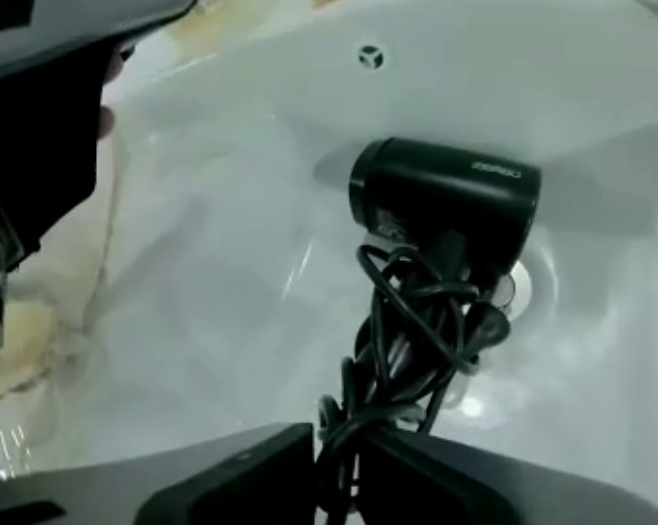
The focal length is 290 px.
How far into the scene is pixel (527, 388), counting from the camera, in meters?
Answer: 0.18 m
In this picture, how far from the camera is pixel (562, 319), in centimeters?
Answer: 18 cm
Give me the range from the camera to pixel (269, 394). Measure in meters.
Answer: 0.22 m
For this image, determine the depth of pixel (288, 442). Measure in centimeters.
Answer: 8 cm
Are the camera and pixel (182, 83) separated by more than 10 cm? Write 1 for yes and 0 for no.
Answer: 1
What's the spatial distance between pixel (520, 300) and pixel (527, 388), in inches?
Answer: 3 in
